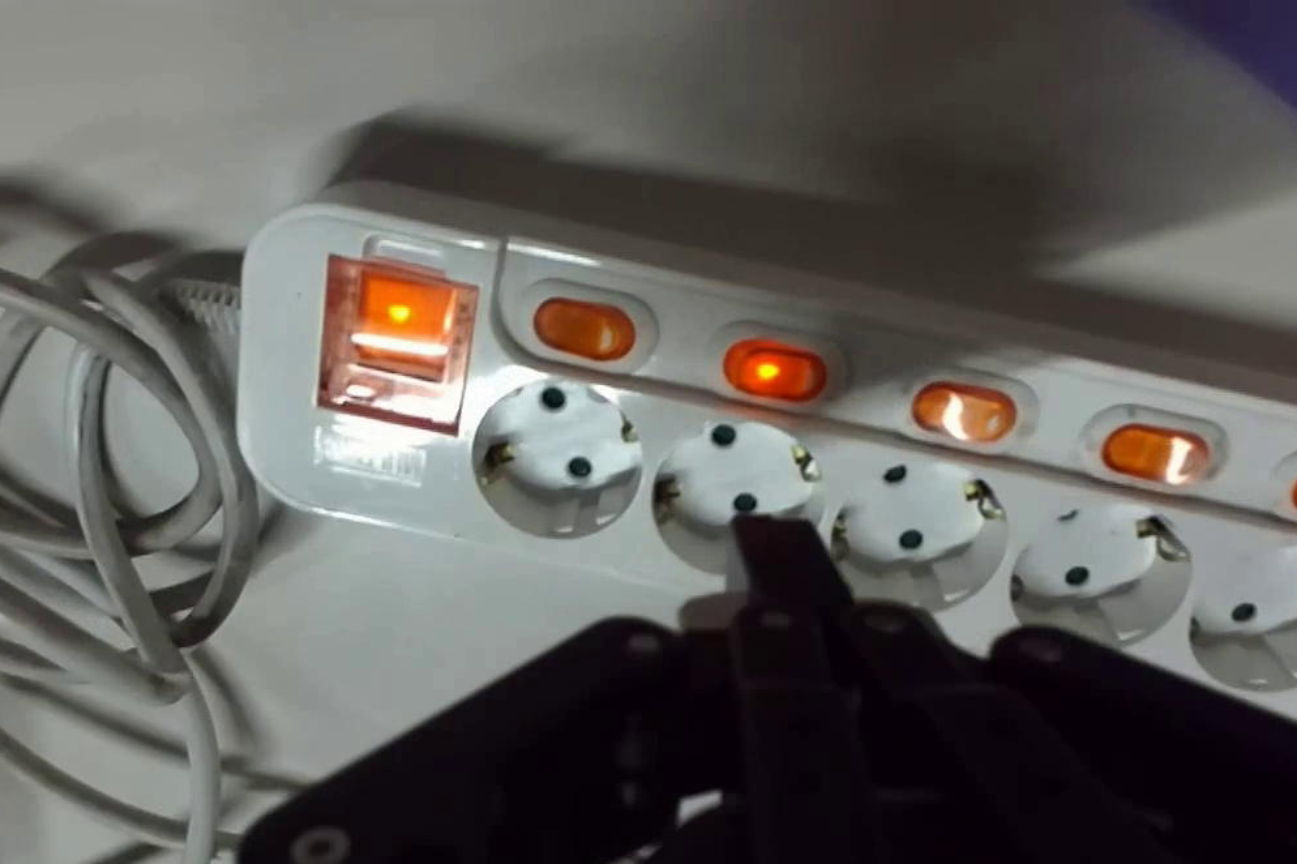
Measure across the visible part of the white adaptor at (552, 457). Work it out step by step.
Real size: about 3.9 cm
Edges: (474, 457), (641, 457)
Size in pixels = 641 - 474 = 167 px
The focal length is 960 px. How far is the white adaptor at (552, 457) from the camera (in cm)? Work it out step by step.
Distance = focal length * real size / size in pixels = 960 * 3.9 / 167 = 22.4 cm
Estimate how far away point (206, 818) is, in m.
0.29
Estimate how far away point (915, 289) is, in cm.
23.1
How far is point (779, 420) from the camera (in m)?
0.21
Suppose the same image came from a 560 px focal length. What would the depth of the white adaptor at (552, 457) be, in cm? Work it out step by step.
Distance = focal length * real size / size in pixels = 560 * 3.9 / 167 = 13.1 cm
